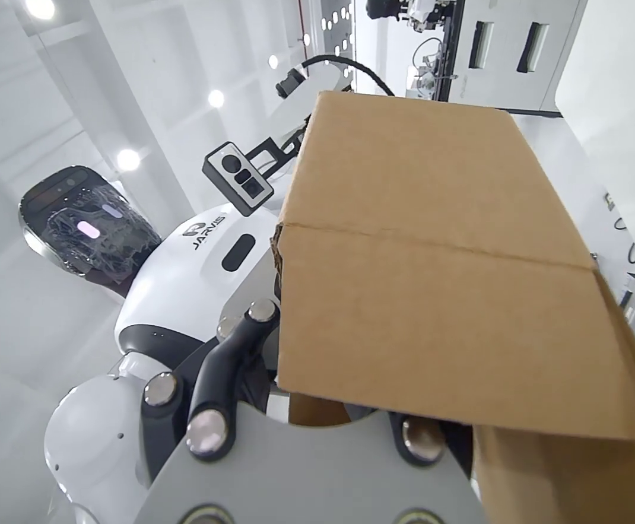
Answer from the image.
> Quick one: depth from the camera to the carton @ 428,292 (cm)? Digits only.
7.2
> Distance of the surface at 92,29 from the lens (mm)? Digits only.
2580
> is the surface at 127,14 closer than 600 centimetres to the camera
yes
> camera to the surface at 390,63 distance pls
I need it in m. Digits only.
5.005
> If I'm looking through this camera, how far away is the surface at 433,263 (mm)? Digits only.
76
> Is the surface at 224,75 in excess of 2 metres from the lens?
yes
